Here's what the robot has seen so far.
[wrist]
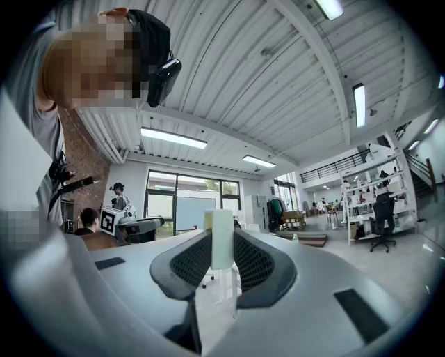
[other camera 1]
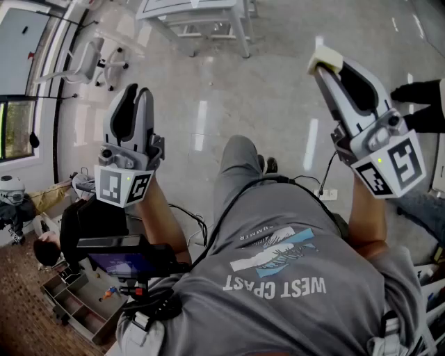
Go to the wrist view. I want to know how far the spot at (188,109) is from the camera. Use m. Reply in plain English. The distance between the lens and the spot at (188,109) is 1.54 m.
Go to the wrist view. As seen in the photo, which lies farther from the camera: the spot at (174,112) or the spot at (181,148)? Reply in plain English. Between the spot at (181,148) and the spot at (174,112), the one that lies farther from the camera is the spot at (181,148).
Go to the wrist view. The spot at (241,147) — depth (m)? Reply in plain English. The estimated depth of the spot at (241,147) from the camera is 2.68 m.
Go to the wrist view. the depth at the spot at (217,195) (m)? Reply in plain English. The distance between the camera and the spot at (217,195) comes out to 3.97 m.
